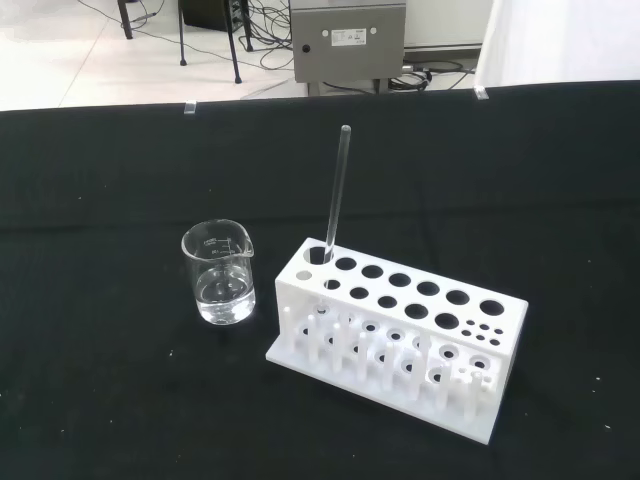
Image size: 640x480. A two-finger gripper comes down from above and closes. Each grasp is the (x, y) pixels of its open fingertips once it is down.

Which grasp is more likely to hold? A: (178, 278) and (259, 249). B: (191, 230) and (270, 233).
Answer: A

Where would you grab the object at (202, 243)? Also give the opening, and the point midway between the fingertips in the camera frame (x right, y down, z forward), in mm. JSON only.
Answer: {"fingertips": [[176, 269], [261, 253]], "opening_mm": 90, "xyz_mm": [-109, 21, 644]}

